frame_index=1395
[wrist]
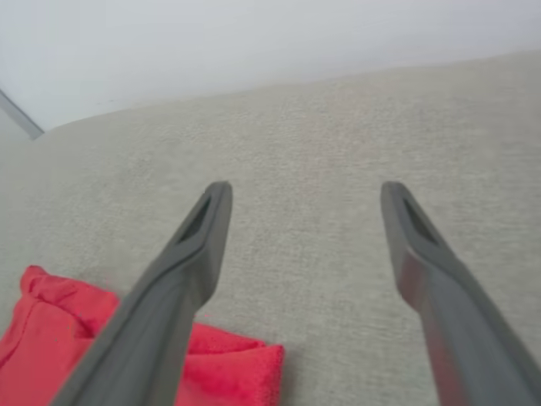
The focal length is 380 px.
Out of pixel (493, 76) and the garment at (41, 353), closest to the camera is the garment at (41, 353).
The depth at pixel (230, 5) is 21 inches.
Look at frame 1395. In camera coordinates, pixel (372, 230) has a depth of 9 inches.
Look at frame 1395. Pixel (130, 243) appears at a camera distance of 13 inches.
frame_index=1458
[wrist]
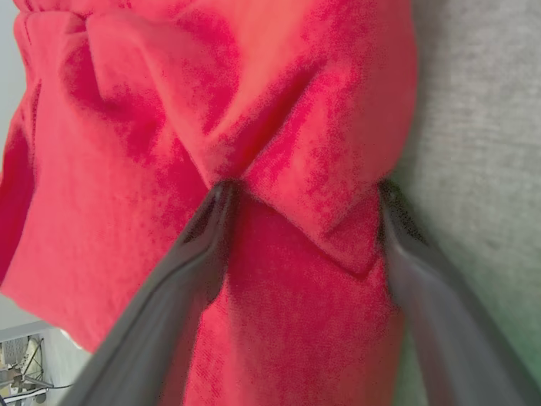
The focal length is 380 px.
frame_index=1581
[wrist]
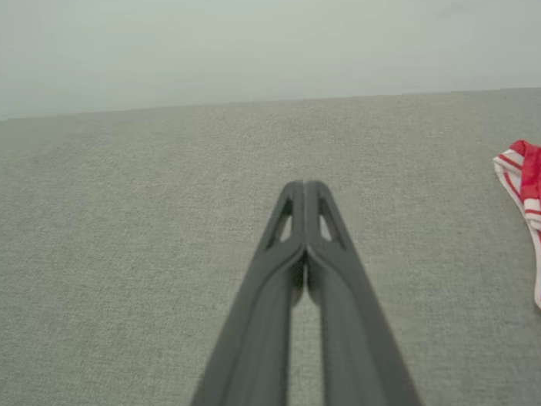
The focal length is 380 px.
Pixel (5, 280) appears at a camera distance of 13 inches.
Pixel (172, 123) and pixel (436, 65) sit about 17 inches from each other.
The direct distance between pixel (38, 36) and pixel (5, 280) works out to 23 inches.
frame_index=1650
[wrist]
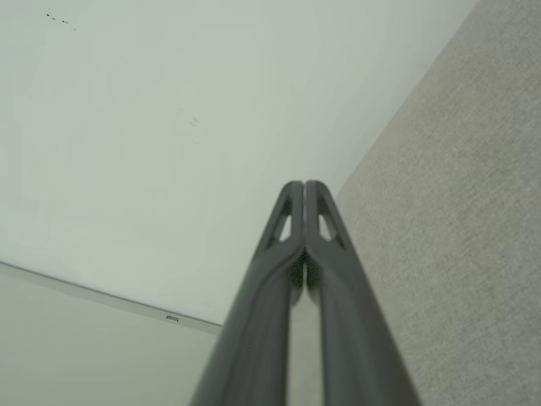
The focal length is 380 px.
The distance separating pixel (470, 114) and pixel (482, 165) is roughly 2 inches.
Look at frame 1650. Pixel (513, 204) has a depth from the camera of 8 inches.
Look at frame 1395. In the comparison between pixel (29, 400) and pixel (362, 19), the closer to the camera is pixel (29, 400).
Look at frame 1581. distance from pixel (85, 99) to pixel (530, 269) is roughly 32 inches
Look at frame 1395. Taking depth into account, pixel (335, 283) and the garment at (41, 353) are 7 inches apart.
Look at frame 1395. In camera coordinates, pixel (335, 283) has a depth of 9 inches.
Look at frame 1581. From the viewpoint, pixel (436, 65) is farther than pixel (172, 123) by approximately 4 inches.
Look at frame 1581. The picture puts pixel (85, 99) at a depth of 30 inches.
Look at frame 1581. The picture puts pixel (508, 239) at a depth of 10 inches.
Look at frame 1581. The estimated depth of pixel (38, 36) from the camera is 28 inches.
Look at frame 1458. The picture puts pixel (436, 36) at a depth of 3 inches.
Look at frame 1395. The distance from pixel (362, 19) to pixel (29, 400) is 20 inches.
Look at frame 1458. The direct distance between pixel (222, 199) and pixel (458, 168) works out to 2 inches.
